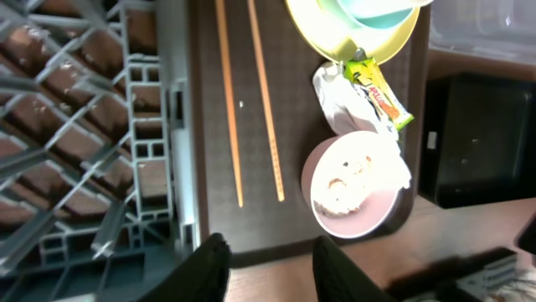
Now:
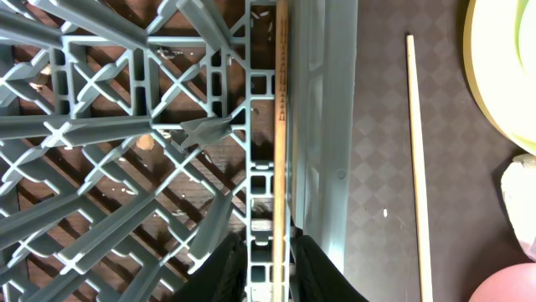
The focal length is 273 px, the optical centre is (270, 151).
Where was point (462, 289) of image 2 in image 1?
[299, 163]
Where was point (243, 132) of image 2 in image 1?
[121, 31]
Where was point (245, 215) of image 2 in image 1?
[128, 101]
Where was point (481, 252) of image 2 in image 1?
[308, 134]
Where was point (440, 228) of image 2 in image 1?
[280, 117]
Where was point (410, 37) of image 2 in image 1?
out of view
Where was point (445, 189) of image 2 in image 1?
[280, 88]
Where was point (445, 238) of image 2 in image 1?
[284, 124]
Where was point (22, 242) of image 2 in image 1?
out of view
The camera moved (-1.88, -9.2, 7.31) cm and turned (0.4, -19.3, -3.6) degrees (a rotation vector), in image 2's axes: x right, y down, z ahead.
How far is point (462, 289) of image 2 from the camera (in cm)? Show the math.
In image 1: (299, 163)
Lens distortion: small
With the camera's turn undone = (299, 163) rotated by (-0.4, 19.3, 3.6) degrees = (398, 171)
Parallax in y = 171 - 289 = -118 px
Pixels from centre = 171 - 151 = 20 px
Depth = (focal length * move down - pixels from centre * move ahead) / parallax = (273 * (-9.2) - 20 * 7.31) / (-118) = (-2511.6 - 146.2) / (-118) = -2657.8 / (-118) = 22.5 cm
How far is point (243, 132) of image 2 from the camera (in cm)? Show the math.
In image 1: (121, 31)
Lens distortion: small
With the camera's turn undone = (121, 31) rotated by (-0.4, 19.3, 3.6) degrees = (232, 41)
Parallax in y = 41 - 132 = -91 px
Pixels from centre = 41 - 151 = -110 px
Depth = (focal length * move down - pixels from centre * move ahead) / parallax = (273 * (-9.2) - (-110) * 7.31) / (-91) = (-2511.6 - (-804.1)) / (-91) = -1707.5 / (-91) = 18.8 cm
